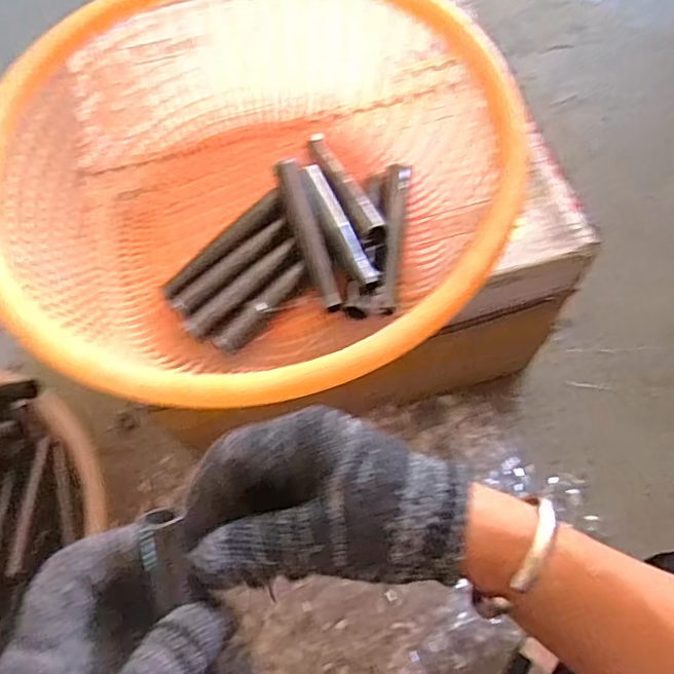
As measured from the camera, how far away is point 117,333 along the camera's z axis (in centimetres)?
48.4

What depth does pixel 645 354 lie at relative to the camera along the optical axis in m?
0.76

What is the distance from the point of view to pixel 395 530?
0.24 metres

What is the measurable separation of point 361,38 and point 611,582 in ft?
1.64

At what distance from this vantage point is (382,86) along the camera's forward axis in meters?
0.56

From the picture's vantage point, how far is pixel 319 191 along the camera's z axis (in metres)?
0.52

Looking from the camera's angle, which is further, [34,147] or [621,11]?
[621,11]

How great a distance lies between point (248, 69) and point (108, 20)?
5.16 inches

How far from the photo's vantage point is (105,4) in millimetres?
492

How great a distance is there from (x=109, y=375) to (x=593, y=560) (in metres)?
0.28

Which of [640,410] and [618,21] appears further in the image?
[618,21]

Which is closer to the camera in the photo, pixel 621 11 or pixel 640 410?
pixel 640 410

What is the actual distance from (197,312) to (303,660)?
1.280 ft

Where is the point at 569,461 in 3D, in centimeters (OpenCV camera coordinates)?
(29.3, 15.7, 73.8)

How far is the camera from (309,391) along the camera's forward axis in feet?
1.17

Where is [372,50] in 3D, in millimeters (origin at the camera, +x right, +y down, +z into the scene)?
(34, -273, 559)

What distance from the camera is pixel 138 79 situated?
54.0 centimetres

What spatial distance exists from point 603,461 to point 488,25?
77.6 centimetres

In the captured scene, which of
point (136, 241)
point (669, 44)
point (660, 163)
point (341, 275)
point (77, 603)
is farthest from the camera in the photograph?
point (669, 44)

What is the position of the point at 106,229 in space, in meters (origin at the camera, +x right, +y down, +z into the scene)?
(-0.214, -0.100, 0.544)

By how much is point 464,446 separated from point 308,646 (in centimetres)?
27.6

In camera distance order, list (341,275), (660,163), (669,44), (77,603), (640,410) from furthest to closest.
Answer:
(669,44) > (660,163) > (640,410) > (341,275) > (77,603)

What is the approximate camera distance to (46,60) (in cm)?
47.7
